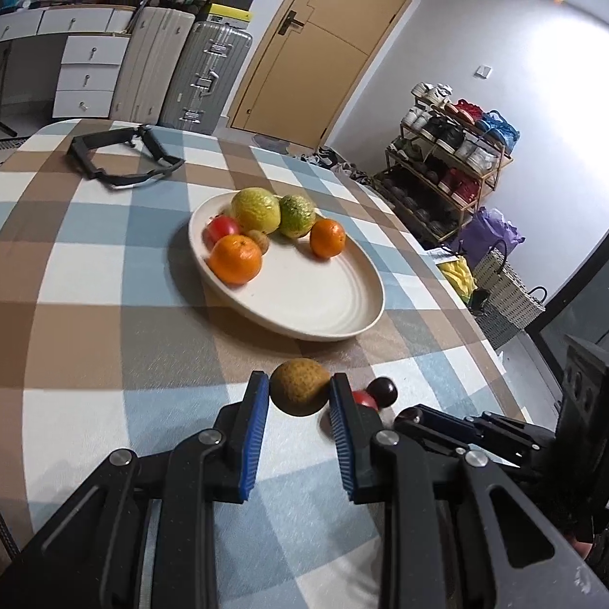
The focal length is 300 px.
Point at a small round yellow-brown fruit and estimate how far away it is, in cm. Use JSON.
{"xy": [300, 380], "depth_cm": 12.2}
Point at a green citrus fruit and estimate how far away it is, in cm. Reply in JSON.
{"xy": [254, 208], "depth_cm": 26.9}
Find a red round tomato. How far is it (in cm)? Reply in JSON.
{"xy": [222, 226], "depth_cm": 25.1}
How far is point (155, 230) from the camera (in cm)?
24.7
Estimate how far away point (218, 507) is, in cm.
12.7
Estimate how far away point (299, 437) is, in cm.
17.9
